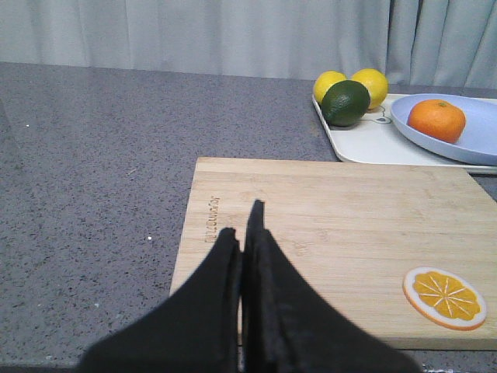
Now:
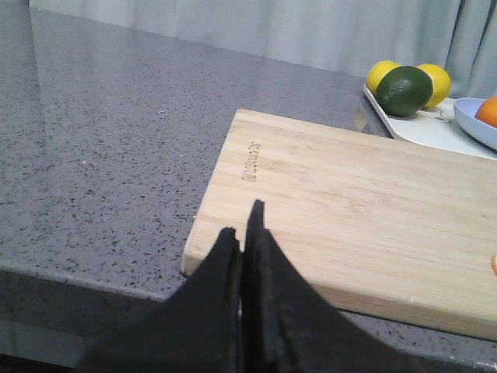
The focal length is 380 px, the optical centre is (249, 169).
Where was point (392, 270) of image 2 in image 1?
hidden
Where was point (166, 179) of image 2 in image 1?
[143, 249]
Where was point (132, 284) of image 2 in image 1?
hidden
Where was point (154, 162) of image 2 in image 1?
[131, 232]
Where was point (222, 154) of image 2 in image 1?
[187, 217]
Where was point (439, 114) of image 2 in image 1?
[382, 114]
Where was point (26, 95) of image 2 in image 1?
[9, 182]
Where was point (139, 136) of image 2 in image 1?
[115, 206]
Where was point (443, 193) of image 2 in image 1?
[371, 216]
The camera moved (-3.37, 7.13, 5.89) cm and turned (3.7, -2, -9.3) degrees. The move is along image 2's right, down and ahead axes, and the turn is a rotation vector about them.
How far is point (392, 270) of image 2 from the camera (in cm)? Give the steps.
Same point in image 1: hidden, so can't triangulate
Depth ≈ 21.1 cm
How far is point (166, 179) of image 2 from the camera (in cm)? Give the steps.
Same point in image 1: (143, 249)
Lens distortion: small
Corrected for the turn = (143, 249) rotated by (-3.7, 2, 9.3) degrees = (142, 257)
Parallax in y = 257 - 179 = 78 px
Pixels from centre = 257 - 169 = 88 px
Depth = (focal length * move down - pixels from centre * move ahead) / parallax = (380 * 7.13 - 88 * 5.89) / 78 = (2709.4 - 518.32) / 78 = 2191.08 / 78 = 28.1 cm
